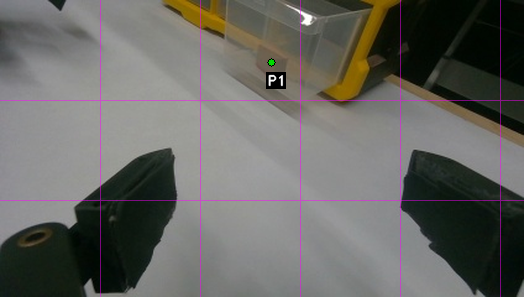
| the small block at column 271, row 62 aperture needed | 2 centimeters |
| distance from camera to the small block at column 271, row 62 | 26 centimeters |
